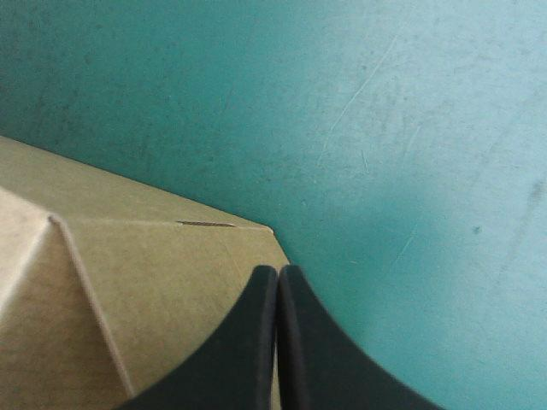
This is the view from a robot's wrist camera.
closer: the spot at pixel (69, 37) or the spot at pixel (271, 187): spot at pixel (271, 187)
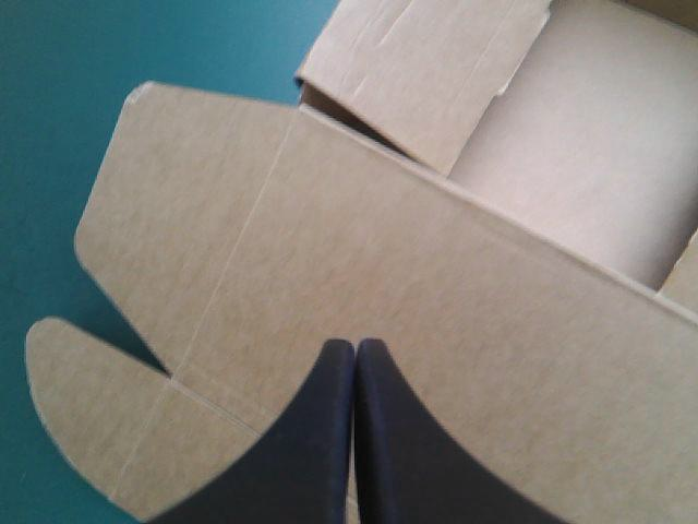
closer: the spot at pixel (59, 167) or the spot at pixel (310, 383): spot at pixel (310, 383)
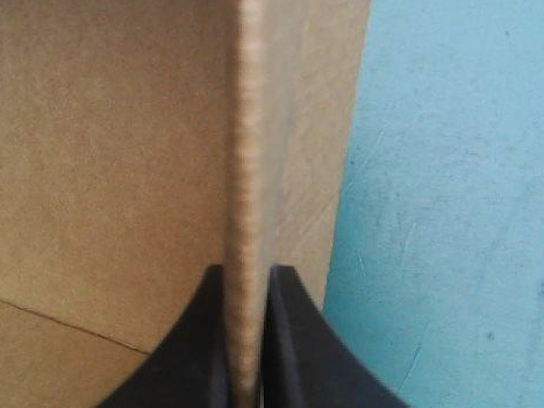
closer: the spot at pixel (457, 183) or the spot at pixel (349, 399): spot at pixel (349, 399)
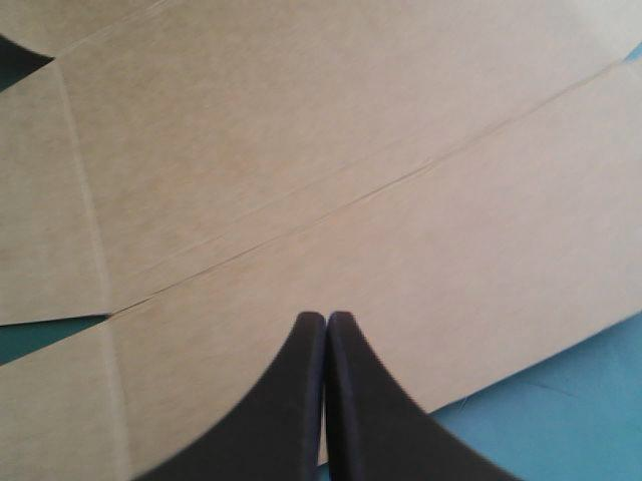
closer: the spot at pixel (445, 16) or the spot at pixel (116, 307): spot at pixel (116, 307)
